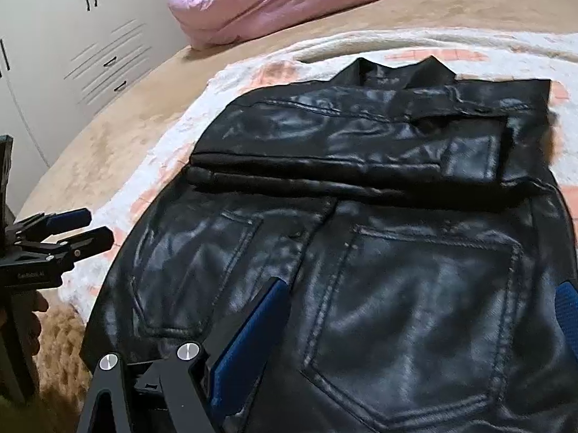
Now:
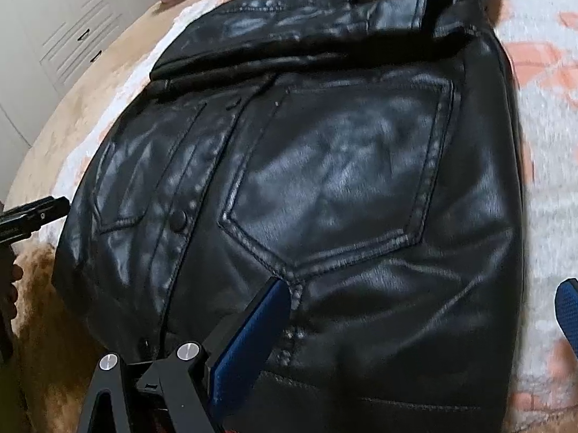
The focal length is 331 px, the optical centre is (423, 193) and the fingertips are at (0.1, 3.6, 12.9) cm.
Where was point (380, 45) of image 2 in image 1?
[447, 187]
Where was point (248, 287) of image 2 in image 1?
out of view
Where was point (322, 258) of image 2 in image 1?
[414, 415]
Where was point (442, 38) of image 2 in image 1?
[510, 189]
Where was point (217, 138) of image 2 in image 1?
[284, 271]
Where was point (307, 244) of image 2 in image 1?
[398, 402]
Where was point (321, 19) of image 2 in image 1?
[384, 145]
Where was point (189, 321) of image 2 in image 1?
out of view
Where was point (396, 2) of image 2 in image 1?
[467, 145]
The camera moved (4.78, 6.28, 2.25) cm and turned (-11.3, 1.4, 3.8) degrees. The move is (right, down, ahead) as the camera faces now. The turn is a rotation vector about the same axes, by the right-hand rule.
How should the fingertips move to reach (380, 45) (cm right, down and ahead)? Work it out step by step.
Same point in image 1: (447, 187)
Lens distortion: too large to triangulate
Depth ≈ 25.0 cm
Right of the camera ≈ -3.5 cm
Down from the camera ≈ -12.1 cm
From the fingertips = (right, down, depth) - fingertips = (-3.5, -12.1, 25.0) - (0.1, 3.6, 12.9) = (-3.6, -15.7, 12.1) cm
Between the fingers? no
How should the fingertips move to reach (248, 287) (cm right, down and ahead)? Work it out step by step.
Same point in image 1: out of view, so can't triangulate
Depth ≈ 15.3 cm
Right of the camera ≈ -9.3 cm
Down from the camera ≈ 5.1 cm
From the fingertips = (right, down, depth) - fingertips = (-9.3, 5.1, 15.3) - (0.1, 3.6, 12.9) = (-9.4, 1.5, 2.4) cm
Between the fingers? no
